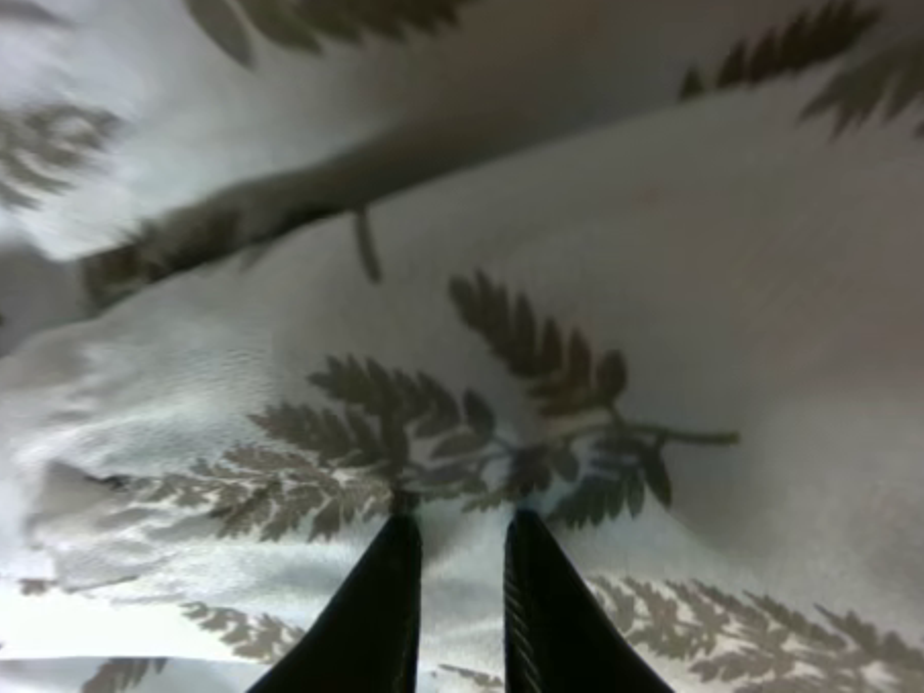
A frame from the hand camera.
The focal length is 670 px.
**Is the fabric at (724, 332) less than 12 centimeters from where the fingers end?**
yes

